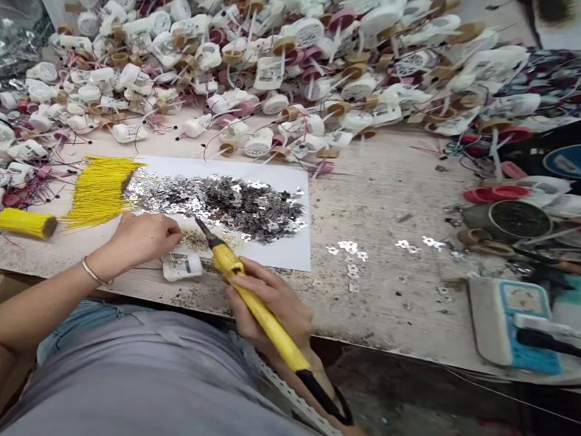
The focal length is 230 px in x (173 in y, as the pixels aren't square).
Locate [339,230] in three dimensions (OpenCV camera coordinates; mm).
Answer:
(61, 23, 434)

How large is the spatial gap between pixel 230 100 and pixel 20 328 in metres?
0.495

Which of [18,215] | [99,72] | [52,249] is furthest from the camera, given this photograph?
[99,72]

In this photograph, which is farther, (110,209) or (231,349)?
(231,349)

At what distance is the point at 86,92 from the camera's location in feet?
0.891

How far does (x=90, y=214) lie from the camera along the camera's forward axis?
0.271 meters

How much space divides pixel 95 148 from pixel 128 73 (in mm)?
164

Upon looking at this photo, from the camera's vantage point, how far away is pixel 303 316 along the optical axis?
26.0cm

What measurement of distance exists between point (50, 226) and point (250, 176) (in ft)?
1.097

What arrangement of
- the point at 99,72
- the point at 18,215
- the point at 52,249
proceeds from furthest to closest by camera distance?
1. the point at 99,72
2. the point at 52,249
3. the point at 18,215

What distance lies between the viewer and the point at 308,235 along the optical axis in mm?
412

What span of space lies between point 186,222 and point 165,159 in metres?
0.153

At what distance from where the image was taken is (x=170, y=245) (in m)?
0.267

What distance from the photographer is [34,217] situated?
0.659ft

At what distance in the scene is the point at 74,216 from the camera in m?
0.260

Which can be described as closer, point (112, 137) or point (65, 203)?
point (65, 203)

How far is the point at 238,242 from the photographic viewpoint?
1.195ft

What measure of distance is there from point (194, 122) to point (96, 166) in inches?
7.52

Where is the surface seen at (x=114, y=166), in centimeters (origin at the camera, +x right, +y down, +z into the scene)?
(-25.3, -11.2, 30.1)

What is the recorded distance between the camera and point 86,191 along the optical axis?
267mm

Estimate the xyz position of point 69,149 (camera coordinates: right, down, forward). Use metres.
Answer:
(-0.345, -0.162, 0.279)

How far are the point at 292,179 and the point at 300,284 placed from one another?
20.3 centimetres

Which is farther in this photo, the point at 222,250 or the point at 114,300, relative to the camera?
the point at 114,300
